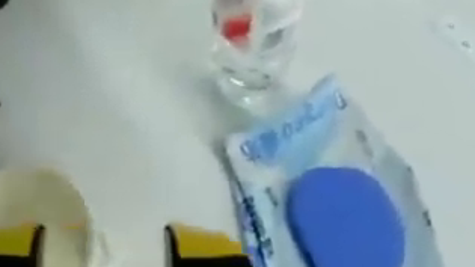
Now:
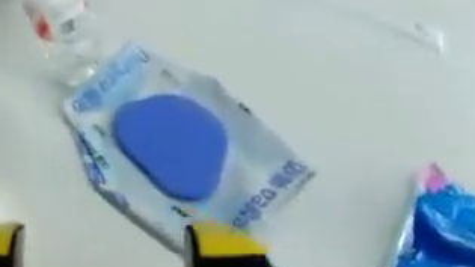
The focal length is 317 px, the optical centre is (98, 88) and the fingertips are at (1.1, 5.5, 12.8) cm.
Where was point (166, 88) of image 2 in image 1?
[357, 158]
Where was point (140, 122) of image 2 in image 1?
[321, 201]
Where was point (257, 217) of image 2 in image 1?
out of view
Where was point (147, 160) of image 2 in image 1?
[319, 259]
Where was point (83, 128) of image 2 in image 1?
[253, 191]
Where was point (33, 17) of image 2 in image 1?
[230, 8]
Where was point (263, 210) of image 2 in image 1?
out of view
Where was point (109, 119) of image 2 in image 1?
[285, 185]
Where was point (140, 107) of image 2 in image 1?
[326, 179]
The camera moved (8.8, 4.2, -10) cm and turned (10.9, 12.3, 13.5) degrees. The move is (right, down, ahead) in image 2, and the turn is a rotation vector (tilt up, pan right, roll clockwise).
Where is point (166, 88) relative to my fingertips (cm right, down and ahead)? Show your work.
In image 1: (357, 158)
Lens distortion: too large to triangulate
Estimated depth ≈ 28.4 cm
Right of the camera = (x − centre x) × depth / focal length = (166 − 98) × 28.4 / 317 = 6.1 cm
Down from the camera = (y − centre y) × depth / focal length = (88 − 88) × 28.4 / 317 = 0.0 cm
Offset = (right, down, depth) − fingertips = (6.1, 0.0, 28.4) − (1.1, 5.5, 12.8) = (5.0, -5.5, 15.6) cm
Between the fingers? no
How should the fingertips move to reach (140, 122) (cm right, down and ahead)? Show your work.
In image 1: (321, 201)
Lens distortion: too large to triangulate
Estimated depth ≈ 26.3 cm
Right of the camera = (x − centre x) × depth / focal length = (140 − 98) × 26.3 / 317 = 3.5 cm
Down from the camera = (y − centre y) × depth / focal length = (122 − 88) × 26.3 / 317 = 2.8 cm
Offset = (right, down, depth) − fingertips = (3.5, 2.8, 26.3) − (1.1, 5.5, 12.8) = (2.4, -2.7, 13.5) cm
Between the fingers? no
